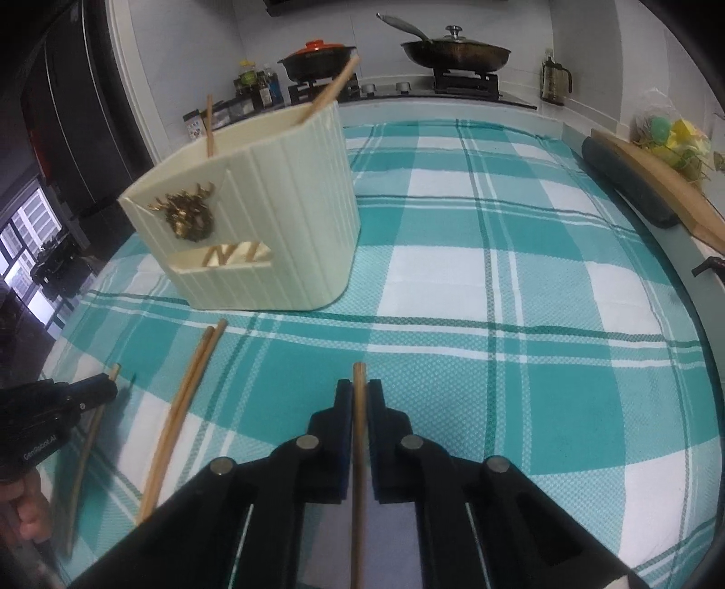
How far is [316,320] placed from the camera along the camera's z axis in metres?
0.194

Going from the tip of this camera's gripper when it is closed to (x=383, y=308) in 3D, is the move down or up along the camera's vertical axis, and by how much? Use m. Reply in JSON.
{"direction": "up", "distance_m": 0.040}

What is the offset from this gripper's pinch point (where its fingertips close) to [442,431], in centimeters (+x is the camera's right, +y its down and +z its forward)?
(4.4, 2.6, 0.4)

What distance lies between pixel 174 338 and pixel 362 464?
196 mm

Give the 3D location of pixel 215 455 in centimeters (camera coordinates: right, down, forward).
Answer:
(-8.7, 8.7, 13.8)

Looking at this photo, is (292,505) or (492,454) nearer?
(292,505)

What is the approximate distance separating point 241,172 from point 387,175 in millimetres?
257

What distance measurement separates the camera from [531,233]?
0.218 metres

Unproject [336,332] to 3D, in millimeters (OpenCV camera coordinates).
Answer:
(-14, 13, 184)

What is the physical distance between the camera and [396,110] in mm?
459

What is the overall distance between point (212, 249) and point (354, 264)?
0.364ft

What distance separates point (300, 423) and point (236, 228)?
11.7 cm

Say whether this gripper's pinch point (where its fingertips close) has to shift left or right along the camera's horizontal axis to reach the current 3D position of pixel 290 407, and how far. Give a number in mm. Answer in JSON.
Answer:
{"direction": "left", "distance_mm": 41}

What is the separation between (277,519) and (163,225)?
182 mm

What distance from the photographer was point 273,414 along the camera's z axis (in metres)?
0.154

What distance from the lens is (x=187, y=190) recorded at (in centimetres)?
12.3

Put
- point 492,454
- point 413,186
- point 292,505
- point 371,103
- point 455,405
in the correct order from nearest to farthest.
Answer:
point 292,505, point 492,454, point 455,405, point 413,186, point 371,103

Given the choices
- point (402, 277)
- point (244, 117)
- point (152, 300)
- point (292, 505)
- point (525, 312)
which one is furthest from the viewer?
point (244, 117)

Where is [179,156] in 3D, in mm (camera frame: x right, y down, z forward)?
(-166, -146, 190)

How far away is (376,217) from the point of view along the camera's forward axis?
0.264 metres

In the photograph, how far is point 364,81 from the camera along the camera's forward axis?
0.798 m

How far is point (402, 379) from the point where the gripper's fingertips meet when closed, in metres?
0.036

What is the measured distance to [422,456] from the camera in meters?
0.066

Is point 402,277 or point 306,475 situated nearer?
point 306,475

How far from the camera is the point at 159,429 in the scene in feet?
0.500

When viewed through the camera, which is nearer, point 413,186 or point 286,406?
point 286,406

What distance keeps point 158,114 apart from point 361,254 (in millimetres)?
815
